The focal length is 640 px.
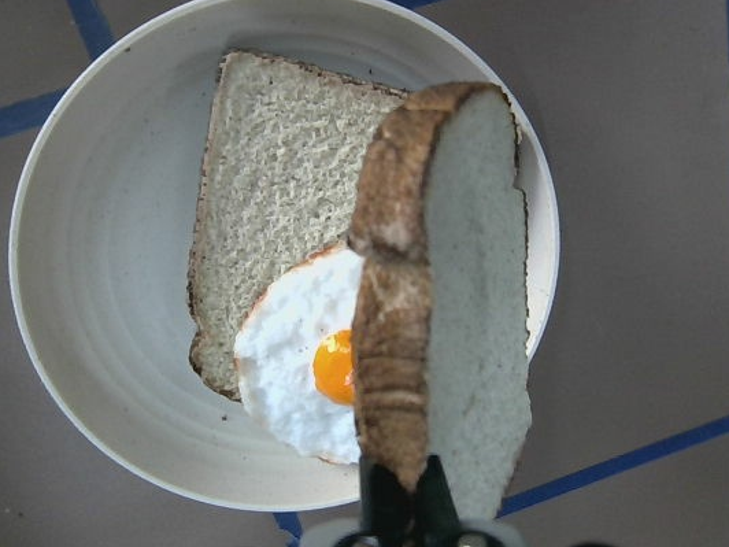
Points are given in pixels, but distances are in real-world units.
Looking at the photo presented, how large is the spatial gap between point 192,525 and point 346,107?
0.648 feet

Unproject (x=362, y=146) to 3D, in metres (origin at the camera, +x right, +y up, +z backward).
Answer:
(-0.001, 0.045, -0.227)

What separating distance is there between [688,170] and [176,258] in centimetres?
21.9

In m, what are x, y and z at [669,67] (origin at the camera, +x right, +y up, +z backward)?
(0.125, 0.084, -0.262)

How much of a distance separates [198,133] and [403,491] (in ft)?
0.490

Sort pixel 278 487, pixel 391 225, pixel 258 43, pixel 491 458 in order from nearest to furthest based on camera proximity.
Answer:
pixel 391 225, pixel 491 458, pixel 258 43, pixel 278 487

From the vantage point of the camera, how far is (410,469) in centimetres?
14.6

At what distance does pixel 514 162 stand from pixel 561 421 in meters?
0.168

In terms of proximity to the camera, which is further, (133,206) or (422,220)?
(133,206)

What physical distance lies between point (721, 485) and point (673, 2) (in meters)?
0.244

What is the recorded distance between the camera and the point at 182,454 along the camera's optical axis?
0.256 meters

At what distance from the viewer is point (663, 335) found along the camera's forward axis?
0.302 m

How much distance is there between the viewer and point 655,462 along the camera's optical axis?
12.80 inches

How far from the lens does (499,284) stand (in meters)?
0.178

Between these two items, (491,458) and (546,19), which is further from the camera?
(546,19)

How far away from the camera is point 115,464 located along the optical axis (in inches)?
10.71

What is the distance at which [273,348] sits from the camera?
0.240m

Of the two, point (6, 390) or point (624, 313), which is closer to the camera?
point (6, 390)

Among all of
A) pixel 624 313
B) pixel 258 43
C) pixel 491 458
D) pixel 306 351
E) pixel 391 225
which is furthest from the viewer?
pixel 624 313

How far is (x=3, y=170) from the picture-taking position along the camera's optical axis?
22.8 centimetres

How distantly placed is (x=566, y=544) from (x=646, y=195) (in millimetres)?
182

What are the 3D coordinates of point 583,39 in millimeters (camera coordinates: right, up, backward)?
(86, 92, -251)

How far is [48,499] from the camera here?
0.271 m
